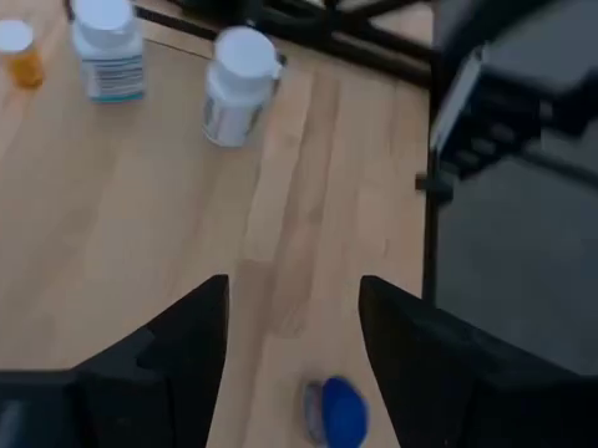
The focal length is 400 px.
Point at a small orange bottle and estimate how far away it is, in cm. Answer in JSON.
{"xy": [10, 36], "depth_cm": 44.0}
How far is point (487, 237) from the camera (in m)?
1.597
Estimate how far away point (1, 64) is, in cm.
49.6
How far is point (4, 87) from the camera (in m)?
0.487
